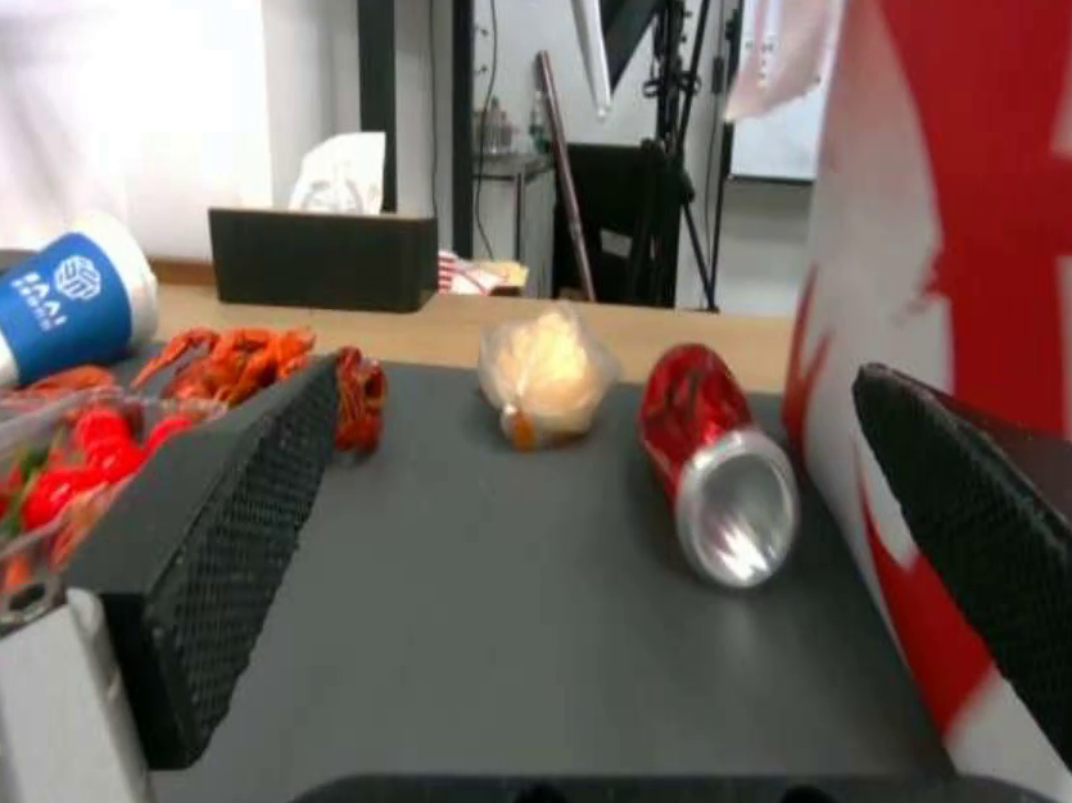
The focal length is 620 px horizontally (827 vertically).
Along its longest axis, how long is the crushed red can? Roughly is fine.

roughly 14 centimeters

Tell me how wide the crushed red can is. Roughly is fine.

roughly 5 centimeters

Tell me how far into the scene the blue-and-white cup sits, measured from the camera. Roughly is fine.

roughly 46 centimeters

